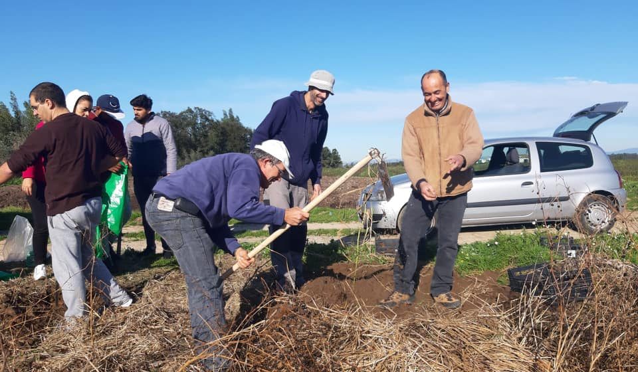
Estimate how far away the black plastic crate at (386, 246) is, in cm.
568.4
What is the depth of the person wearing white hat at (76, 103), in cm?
467.6
